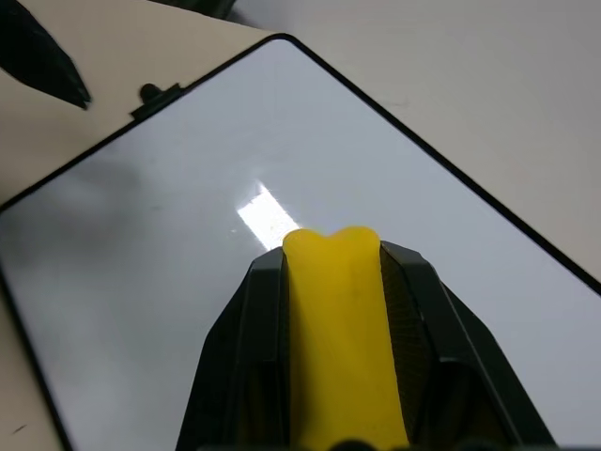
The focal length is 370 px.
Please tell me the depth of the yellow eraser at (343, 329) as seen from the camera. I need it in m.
approx. 0.088 meters
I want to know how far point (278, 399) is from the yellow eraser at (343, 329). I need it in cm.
approx. 2.9 centimeters
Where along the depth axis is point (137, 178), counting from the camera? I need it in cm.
approx. 18.5 centimeters
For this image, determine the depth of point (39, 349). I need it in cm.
approx. 15.4 centimeters
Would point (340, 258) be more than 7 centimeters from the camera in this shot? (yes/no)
yes
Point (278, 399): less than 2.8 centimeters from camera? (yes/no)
no
